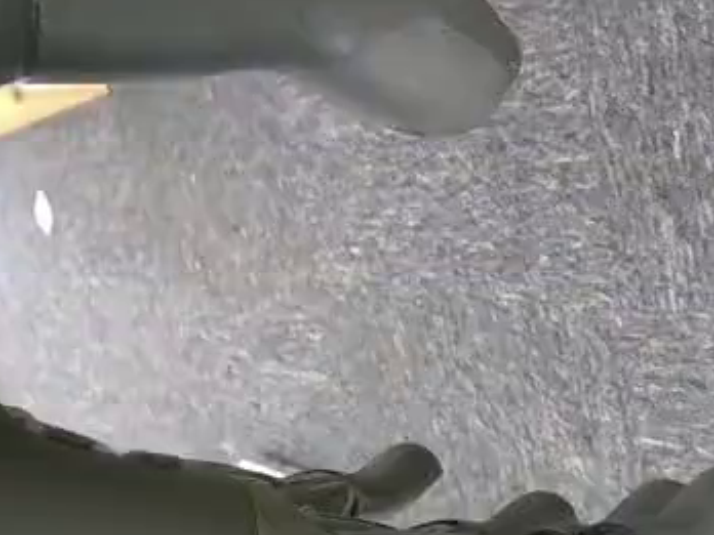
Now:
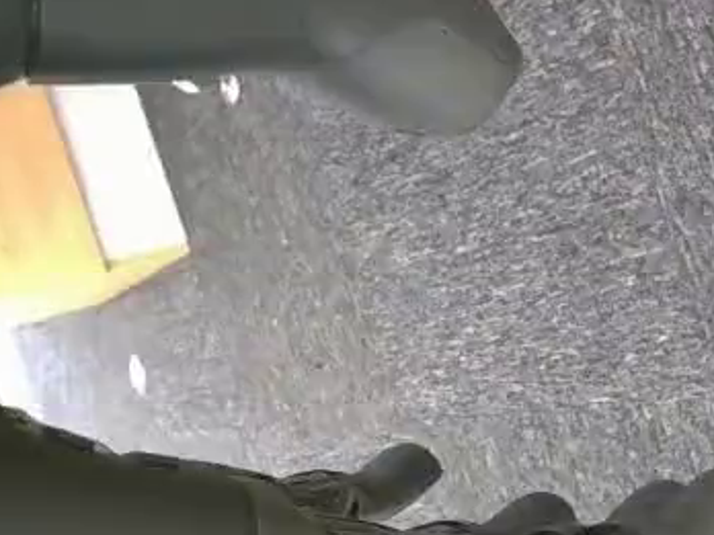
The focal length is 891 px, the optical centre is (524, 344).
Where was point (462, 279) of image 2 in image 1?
[388, 160]
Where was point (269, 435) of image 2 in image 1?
[179, 292]
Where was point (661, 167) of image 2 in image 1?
[596, 75]
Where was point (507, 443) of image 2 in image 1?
[416, 328]
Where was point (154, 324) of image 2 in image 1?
[65, 164]
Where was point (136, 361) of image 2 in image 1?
[43, 199]
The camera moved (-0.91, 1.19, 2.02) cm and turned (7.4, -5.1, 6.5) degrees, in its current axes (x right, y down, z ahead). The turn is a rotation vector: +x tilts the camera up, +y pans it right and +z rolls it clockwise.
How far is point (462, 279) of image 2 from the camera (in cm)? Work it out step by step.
In image 1: (388, 160)
Lens distortion: small
With the camera's turn undone = (388, 160) rotated by (-7.4, 5.1, -6.5) degrees = (457, 290)
Parallax in y = 290 - 279 = 11 px
Pixels from centre = 290 - 344 = -54 px
Depth = (focal length * move down - pixels from centre * move ahead) / parallax = (891 * 1.19 - (-54) * 2.02) / 11 = (1060.29 - (-109.08)) / 11 = 1169.37 / 11 = 106.3 cm
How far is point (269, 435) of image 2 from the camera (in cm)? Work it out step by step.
In image 1: (179, 292)
Lens distortion: small
With the camera's turn undone = (179, 292) rotated by (-7.4, 5.1, -6.5) degrees = (269, 441)
Parallax in y = 441 - 435 = 6 px, too small to triangulate
Depth ~ 161.1 cm
